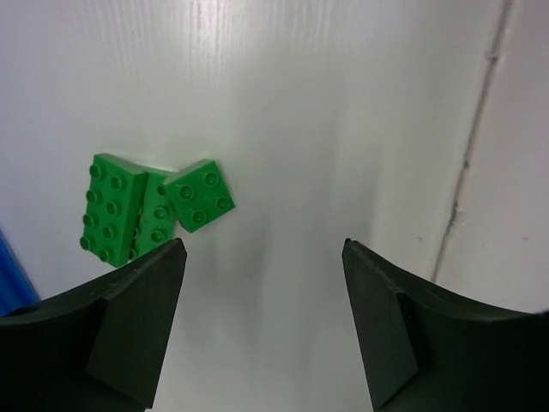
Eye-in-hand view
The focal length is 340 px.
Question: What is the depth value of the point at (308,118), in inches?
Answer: About 7.9 in.

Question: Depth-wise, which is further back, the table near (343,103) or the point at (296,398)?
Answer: My answer is the point at (296,398).

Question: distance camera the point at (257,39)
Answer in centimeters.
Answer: The depth is 18.3 cm.

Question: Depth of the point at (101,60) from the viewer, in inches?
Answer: Maybe 7.1 in.

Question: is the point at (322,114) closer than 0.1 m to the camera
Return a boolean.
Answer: false

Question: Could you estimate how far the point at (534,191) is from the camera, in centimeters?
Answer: The camera is 22.8 cm from the point at (534,191).

